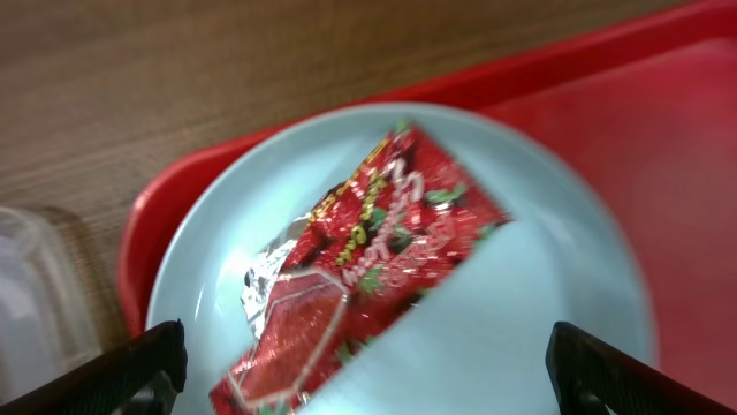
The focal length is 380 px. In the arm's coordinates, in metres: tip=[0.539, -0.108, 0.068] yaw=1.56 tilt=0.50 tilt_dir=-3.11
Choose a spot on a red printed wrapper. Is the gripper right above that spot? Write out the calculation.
Red printed wrapper: at (395, 226)
Where the gripper would land: (369, 301)
Gap right in the picture ≈ 0.010 m
Gap up in the picture ≈ 0.029 m
Picture right, in the arm's axes = (cos(yaw), sin(yaw)) = (cos(1.56), sin(1.56)) = (0.011, 1.000)
Picture up, in the arm's axes = (-sin(yaw), cos(yaw)) = (-1.000, 0.011)
Move = gap right * picture right + gap up * picture up = 0.010 * (0.011, 1.000) + 0.029 * (-1.000, 0.011) = (-0.029, 0.010) m
New position = tip + move = (0.539, -0.108) + (-0.029, 0.010) = (0.510, -0.098) m
Length of the move = sqrt((-0.029)^2 + 0.010^2) = 0.031 m
Lined up (within 0.02 m)? 0.031 >= 0.02, so no
